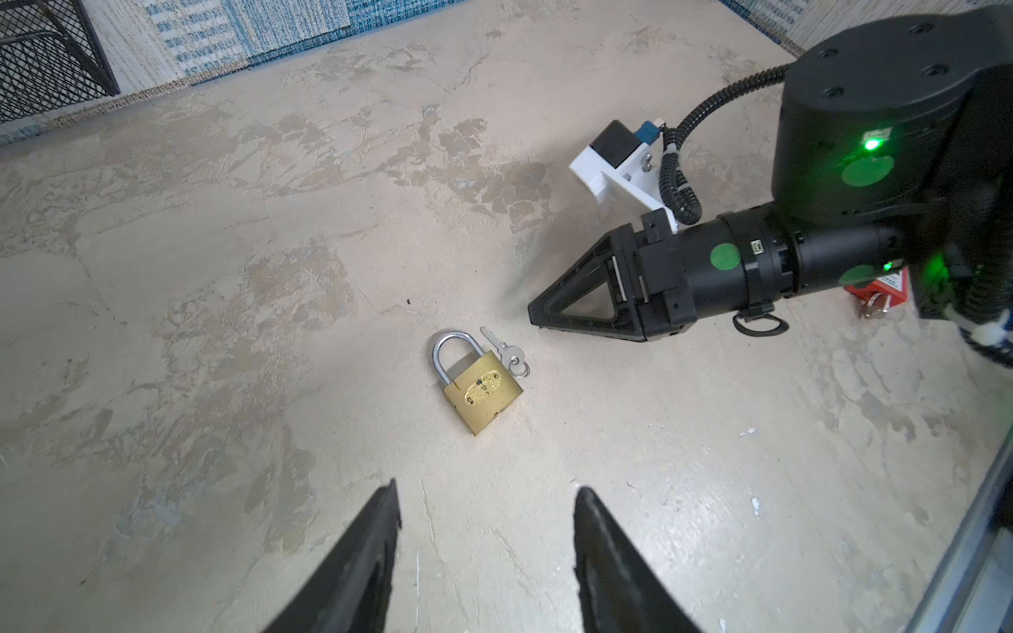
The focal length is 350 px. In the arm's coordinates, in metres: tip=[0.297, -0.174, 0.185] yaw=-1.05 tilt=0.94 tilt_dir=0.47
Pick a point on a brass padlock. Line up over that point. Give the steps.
Brass padlock: at (483, 390)
Spot straight below the gripper: (464, 504)
Error right in the picture ≈ 0.013 m
Error up in the picture ≈ 0.070 m
Picture right, in the arm's axes = (cos(yaw), sin(yaw)) = (cos(-1.05), sin(-1.05)) = (0.498, -0.867)
Picture up, in the arm's axes = (-sin(yaw), cos(yaw)) = (0.867, 0.498)
Move = error right · picture right + error up · picture up = 0.013 · (0.498, -0.867) + 0.070 · (0.867, 0.498) = (0.067, 0.024) m
Goal = tip + move = (0.297, -0.174) + (0.067, 0.024) = (0.364, -0.150) m
Length of the move = √(0.067² + 0.024²) = 0.071 m
Lined up before moving (within 0.02 m)? 0.071 ≥ 0.02, so no
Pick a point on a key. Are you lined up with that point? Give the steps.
Key: at (512, 354)
Spot straight below the gripper: (464, 504)
Error right in the picture ≈ 0.036 m
Error up in the picture ≈ 0.101 m
Picture right, in the arm's axes = (cos(yaw), sin(yaw)) = (cos(-1.05), sin(-1.05)) = (0.498, -0.867)
Picture up, in the arm's axes = (-sin(yaw), cos(yaw)) = (0.867, 0.498)
Move = error right · picture right + error up · picture up = 0.036 · (0.498, -0.867) + 0.101 · (0.867, 0.498) = (0.105, 0.019) m
Goal = tip + move = (0.297, -0.174) + (0.105, 0.019) = (0.402, -0.155) m
Length of the move = √(0.105² + 0.019²) = 0.107 m
Lined up (within 0.02 m)? 0.107 ≥ 0.02, so no
